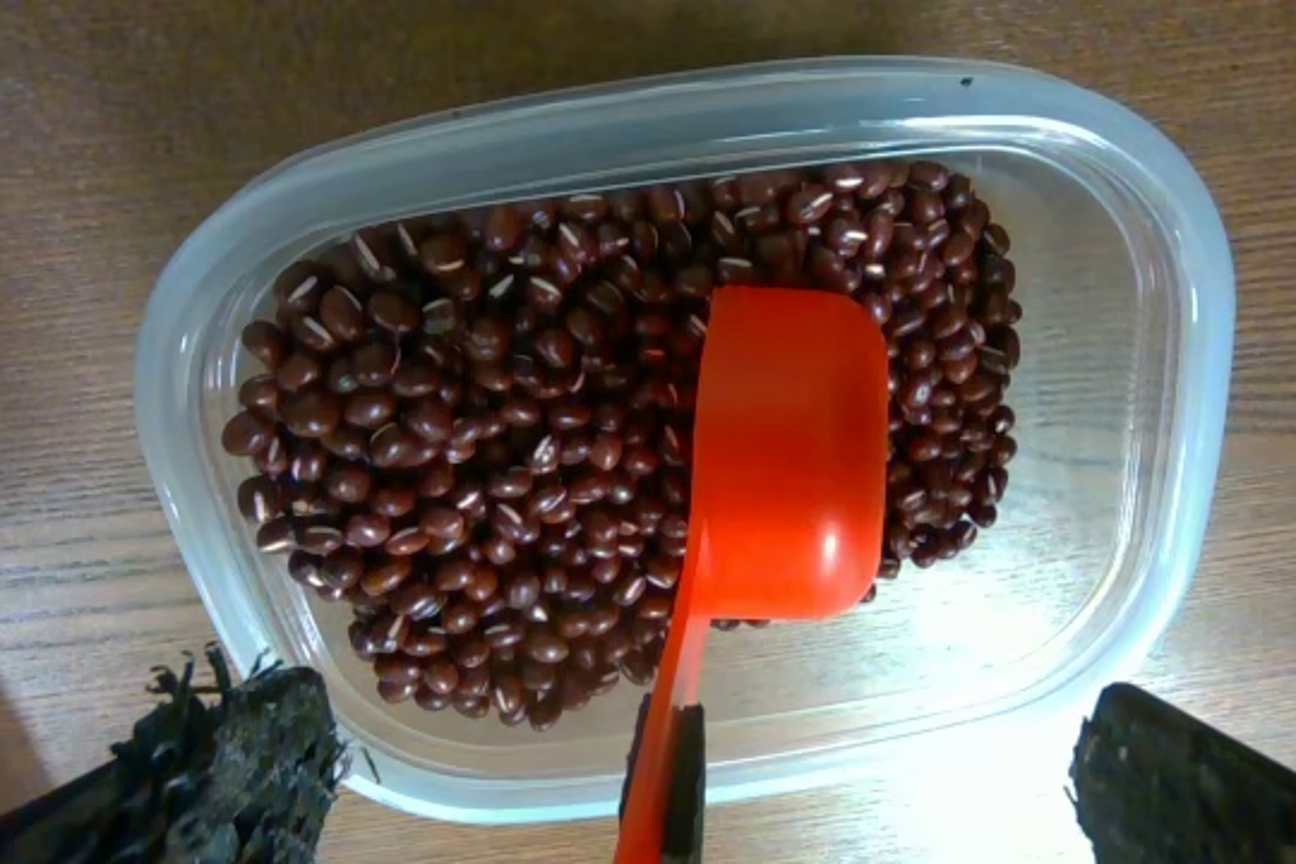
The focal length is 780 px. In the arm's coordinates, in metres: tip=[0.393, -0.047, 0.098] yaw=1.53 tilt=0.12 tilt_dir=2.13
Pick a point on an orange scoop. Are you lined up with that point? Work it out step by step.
Orange scoop: pixel (786, 524)
Where the gripper would land: (699, 583)
Offset right in the picture ≈ 0.014 m
Offset up in the picture ≈ 0.011 m
Picture right, in the arm's axes = (cos(yaw), sin(yaw)) = (cos(1.53), sin(1.53)) = (0.041, 0.999)
Picture up, in the arm's axes = (-sin(yaw), cos(yaw)) = (-0.999, 0.041)
Move = offset right × picture right + offset up × picture up = 0.014 × (0.041, 0.999) + 0.011 × (-0.999, 0.041) = (-0.010, 0.014) m
Goal = tip + move = (0.393, -0.047) + (-0.010, 0.014) = (0.383, -0.033) m
Distance to move = √((-0.010)² + 0.014²) = 0.017 m
Lined up (within 0.02 m)? 0.017 < 0.02, so yes
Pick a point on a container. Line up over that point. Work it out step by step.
Container: pixel (968, 663)
Where the gripper would land: (699, 583)
Offset right in the picture ≈ 0.085 m
Offset up in the picture ≈ -0.081 m
Picture right, in the arm's axes = (cos(yaw), sin(yaw)) = (cos(1.53), sin(1.53)) = (0.041, 0.999)
Picture up, in the arm's axes = (-sin(yaw), cos(yaw)) = (-0.999, 0.041)
Move = offset right × picture right + offset up × picture up = 0.085 × (0.041, 0.999) + (-0.081) × (-0.999, 0.041) = (0.084, 0.082) m
Goal = tip + move = (0.393, -0.047) + (0.084, 0.082) = (0.477, 0.035) m
Distance to move = √(0.084² + 0.082²) = 0.117 m
Lined up to begin with (within 0.02 m)? 0.117 ≥ 0.02, so no
